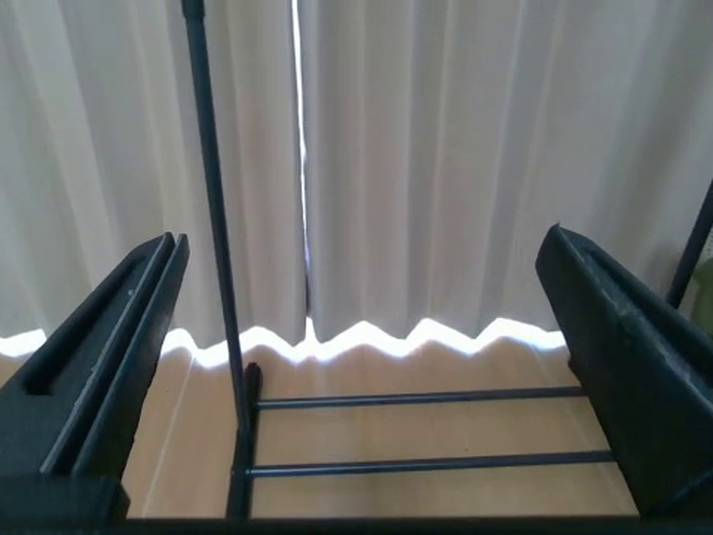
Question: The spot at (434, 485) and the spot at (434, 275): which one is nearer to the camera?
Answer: spot at (434, 485)

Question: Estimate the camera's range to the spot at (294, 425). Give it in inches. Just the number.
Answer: 38.3

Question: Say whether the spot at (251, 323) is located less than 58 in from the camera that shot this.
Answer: yep

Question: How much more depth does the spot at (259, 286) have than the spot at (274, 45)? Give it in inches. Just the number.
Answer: 11.1

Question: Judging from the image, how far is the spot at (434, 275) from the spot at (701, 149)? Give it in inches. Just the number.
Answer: 22.3

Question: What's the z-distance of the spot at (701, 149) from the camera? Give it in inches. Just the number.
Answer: 38.3

